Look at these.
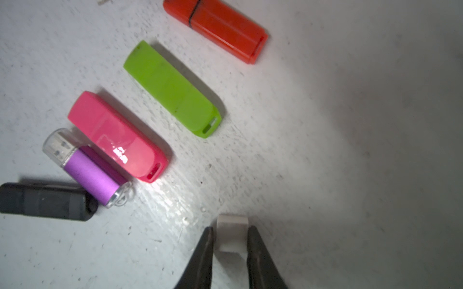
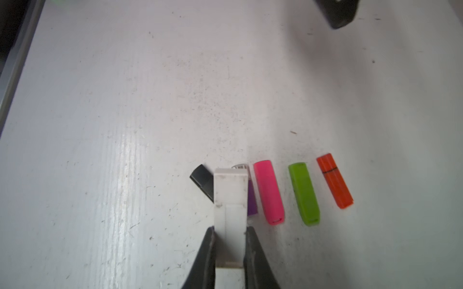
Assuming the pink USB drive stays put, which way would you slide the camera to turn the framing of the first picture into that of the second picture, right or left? left
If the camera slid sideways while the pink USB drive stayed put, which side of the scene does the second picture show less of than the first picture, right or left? right
